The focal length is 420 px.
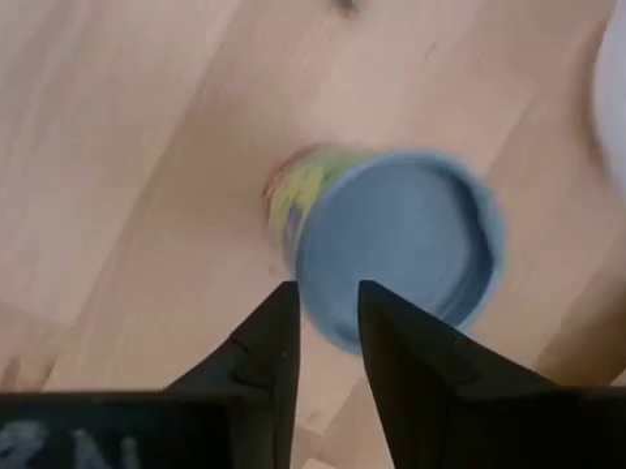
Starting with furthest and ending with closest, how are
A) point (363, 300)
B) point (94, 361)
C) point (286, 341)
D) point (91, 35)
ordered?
point (94, 361) > point (91, 35) > point (363, 300) > point (286, 341)

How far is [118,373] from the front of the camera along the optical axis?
19.8cm

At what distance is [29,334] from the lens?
0.184m

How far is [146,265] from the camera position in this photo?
0.624ft

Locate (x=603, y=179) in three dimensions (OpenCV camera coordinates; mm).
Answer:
(157, -30, 237)

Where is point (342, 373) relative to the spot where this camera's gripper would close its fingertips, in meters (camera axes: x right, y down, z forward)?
(0.011, 0.055, 0.117)

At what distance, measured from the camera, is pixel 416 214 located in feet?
0.452

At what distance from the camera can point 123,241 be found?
0.609 feet

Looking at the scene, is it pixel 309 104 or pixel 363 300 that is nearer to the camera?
pixel 363 300

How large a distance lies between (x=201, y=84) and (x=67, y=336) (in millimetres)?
130

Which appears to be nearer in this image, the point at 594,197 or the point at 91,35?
the point at 91,35

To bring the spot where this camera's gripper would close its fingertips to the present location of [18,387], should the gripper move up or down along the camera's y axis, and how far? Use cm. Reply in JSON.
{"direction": "down", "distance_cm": 5.3}

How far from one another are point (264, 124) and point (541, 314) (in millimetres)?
190

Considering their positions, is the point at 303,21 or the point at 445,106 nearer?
the point at 303,21

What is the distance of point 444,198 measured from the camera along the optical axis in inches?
5.38

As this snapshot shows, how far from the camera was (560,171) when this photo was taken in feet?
0.755

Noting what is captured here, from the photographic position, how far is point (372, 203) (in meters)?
0.135

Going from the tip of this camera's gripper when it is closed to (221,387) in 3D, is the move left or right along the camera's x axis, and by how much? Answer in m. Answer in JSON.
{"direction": "left", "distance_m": 0.017}

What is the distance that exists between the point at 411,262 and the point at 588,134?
155 mm

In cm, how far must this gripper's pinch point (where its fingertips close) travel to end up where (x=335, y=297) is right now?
2.4

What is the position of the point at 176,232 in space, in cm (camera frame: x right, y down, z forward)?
(-6.2, -0.1, 19.0)

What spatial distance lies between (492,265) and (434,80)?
0.347ft

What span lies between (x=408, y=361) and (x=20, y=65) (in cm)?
18.3

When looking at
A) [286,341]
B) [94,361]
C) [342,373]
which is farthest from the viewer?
[342,373]

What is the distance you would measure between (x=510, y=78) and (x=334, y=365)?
169 millimetres

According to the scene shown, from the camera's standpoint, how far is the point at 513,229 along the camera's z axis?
0.232m

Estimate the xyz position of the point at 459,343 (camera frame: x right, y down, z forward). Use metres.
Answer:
(0.025, 0.019, 0.073)
